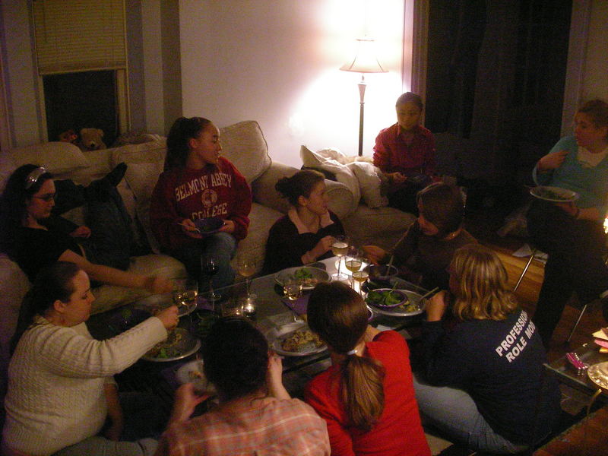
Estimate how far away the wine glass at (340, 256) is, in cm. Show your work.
Edge pixels: (340, 239), (340, 280)
True span: about 19.3 cm
Span in the image = 280 - 239 = 41 px
Focal length: about 670 px
Distance from the camera = focal length * true span / span in the image = 670 * 19.3 / 41 = 315.4 cm
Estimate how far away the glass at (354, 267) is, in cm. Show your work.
Edge pixels: (350, 246), (352, 285)
True span: about 17.1 cm
Span in the image = sqrt((352 - 350)^2 + (285 - 246)^2) = 39 px
Distance from the camera = focal length * true span / span in the image = 670 * 17.1 / 39 = 293.8 cm
